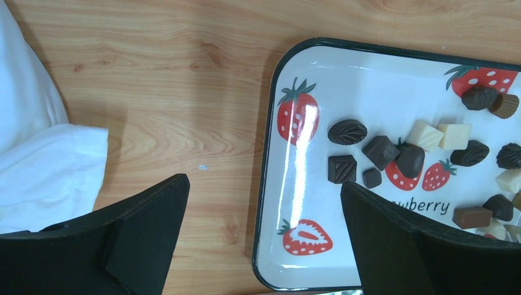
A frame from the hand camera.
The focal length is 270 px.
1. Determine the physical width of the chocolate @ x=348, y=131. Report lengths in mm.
roughly 24 mm
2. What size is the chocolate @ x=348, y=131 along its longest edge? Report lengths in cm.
About 3.6 cm.
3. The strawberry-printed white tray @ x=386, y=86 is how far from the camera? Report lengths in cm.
The camera is 25.8 cm from the strawberry-printed white tray @ x=386, y=86.
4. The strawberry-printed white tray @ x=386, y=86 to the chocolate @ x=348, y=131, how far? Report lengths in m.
~0.059 m
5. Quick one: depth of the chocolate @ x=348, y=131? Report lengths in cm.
Roughly 25.4 cm.
